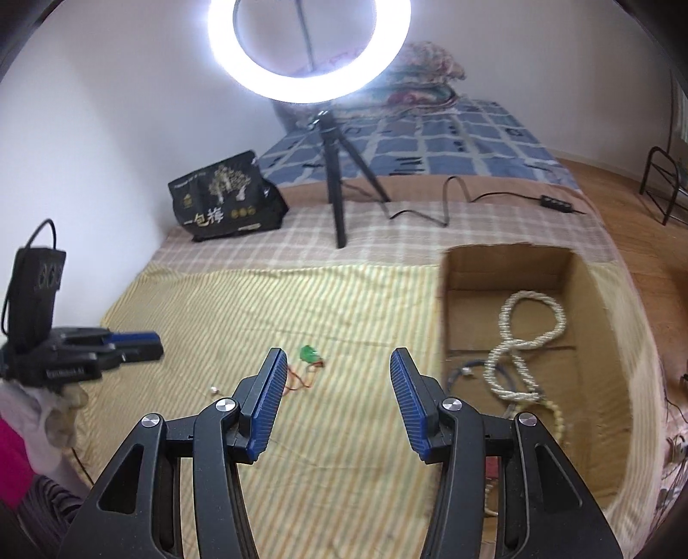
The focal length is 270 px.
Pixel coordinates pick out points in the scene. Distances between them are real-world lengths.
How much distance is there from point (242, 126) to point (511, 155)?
883mm

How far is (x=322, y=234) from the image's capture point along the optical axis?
427 millimetres

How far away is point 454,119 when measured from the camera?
77.1 cm

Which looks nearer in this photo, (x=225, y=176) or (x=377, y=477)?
(x=377, y=477)

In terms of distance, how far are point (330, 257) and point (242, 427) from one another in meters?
0.32

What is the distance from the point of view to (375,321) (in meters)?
0.29

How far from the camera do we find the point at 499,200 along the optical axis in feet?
1.25

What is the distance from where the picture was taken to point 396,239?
14.71 inches

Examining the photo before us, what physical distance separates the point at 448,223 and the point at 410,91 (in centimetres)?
79.4

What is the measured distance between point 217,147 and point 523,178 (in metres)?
0.86

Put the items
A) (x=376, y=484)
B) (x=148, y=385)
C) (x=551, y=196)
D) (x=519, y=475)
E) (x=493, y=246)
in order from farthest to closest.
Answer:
(x=551, y=196)
(x=148, y=385)
(x=493, y=246)
(x=376, y=484)
(x=519, y=475)

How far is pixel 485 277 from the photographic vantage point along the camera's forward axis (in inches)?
10.29

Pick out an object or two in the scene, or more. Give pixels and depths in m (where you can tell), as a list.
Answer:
- black tripod (336, 193): 0.374 m
- thick pearl rope (533, 339)
- cardboard box (593, 344)
- small white bead (214, 390): 0.272 m
- blue cord (468, 369)

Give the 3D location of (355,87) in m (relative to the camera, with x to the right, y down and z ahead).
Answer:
(0.021, -0.245, 0.259)

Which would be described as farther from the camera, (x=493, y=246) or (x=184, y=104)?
(x=184, y=104)

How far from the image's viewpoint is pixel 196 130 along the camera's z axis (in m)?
0.61

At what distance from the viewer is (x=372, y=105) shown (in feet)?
2.88

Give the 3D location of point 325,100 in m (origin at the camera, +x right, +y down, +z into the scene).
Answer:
(-0.018, -0.243, 0.285)
